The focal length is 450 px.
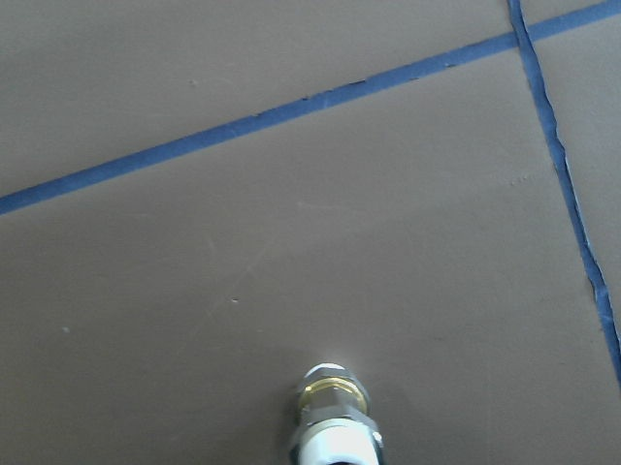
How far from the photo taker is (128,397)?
27.0cm

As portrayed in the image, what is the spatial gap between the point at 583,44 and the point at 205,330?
0.942 feet

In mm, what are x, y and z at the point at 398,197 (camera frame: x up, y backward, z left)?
(23, -272, -53)

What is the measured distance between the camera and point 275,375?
0.27m

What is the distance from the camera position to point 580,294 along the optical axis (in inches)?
10.95

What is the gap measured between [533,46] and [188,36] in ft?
0.67

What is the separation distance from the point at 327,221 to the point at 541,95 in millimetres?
150

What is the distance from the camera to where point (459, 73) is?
27.0cm

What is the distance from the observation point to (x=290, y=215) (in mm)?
270

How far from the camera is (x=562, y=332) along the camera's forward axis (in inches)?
10.97

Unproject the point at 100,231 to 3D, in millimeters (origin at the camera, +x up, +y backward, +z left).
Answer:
(2, -266, 124)

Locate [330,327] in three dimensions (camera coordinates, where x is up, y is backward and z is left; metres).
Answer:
(-0.056, -0.273, -0.012)

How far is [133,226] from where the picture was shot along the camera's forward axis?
0.875 feet

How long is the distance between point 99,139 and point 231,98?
8.1 cm

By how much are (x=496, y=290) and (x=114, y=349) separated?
23.3 centimetres

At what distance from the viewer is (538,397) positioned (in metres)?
0.28

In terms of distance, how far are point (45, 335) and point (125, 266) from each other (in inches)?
2.48

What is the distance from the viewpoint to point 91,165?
0.27m
